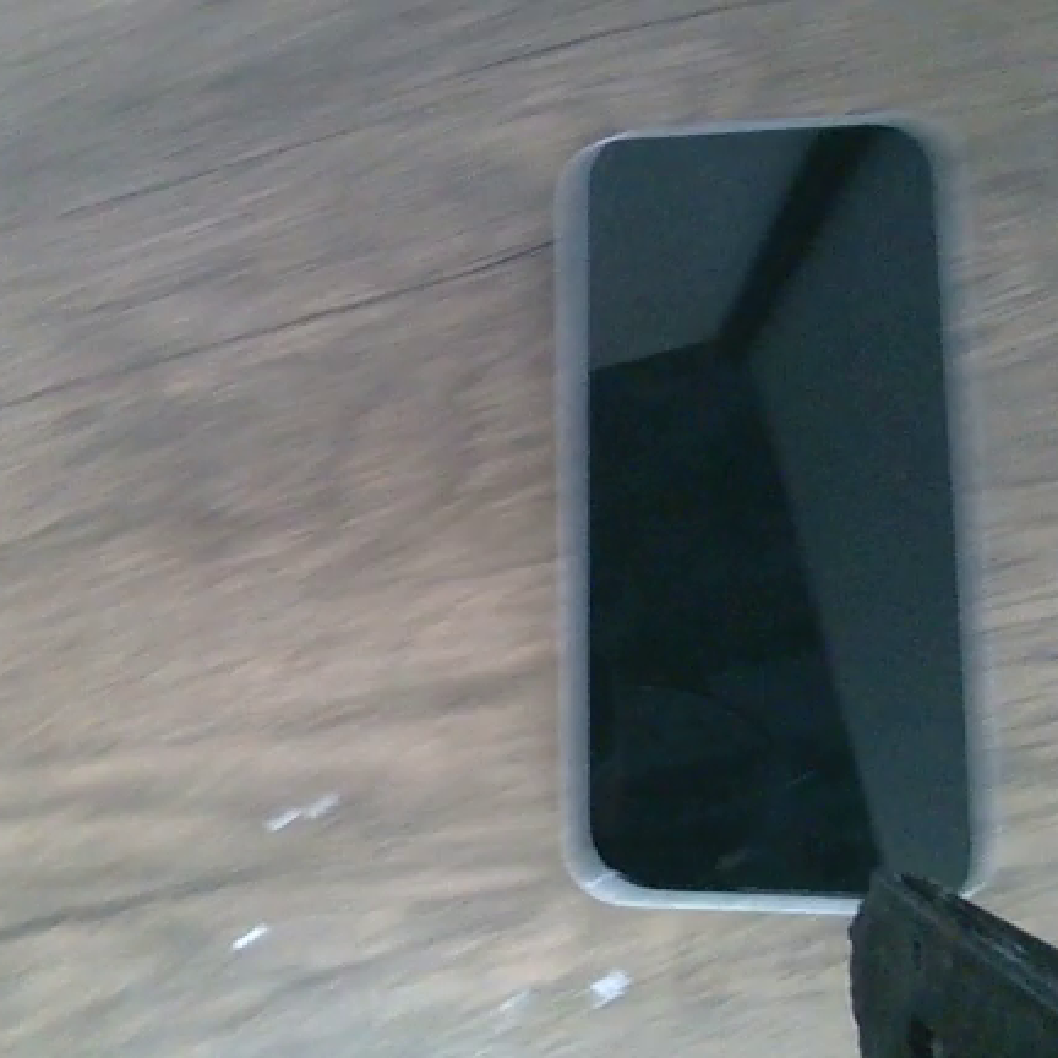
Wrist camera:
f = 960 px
Q1. Tell me how long the phone at pixel (772, 740) is, end to end. Report lengths in inches.
A1. 5.8 inches

Q2. How wide is the phone at pixel (772, 740), for grasping purposes? Report lengths in inches.
A2. 2.8 inches

